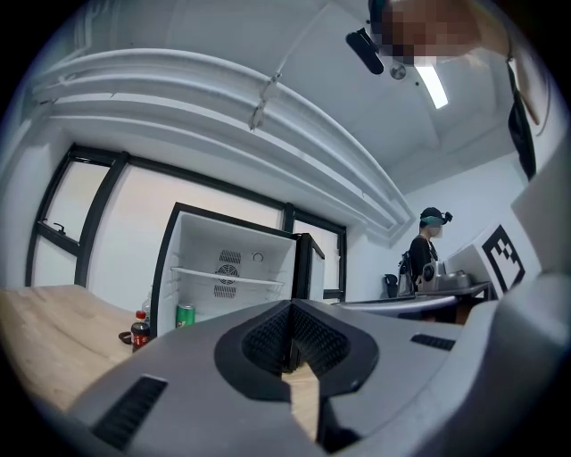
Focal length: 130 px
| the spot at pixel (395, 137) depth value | 5 feet |
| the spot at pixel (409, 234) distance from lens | 6 feet |
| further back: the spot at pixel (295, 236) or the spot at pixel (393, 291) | The spot at pixel (393, 291) |
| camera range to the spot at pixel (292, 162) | 4 feet |
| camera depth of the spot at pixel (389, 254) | 6 feet |
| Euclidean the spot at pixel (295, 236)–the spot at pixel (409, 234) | 8 feet |
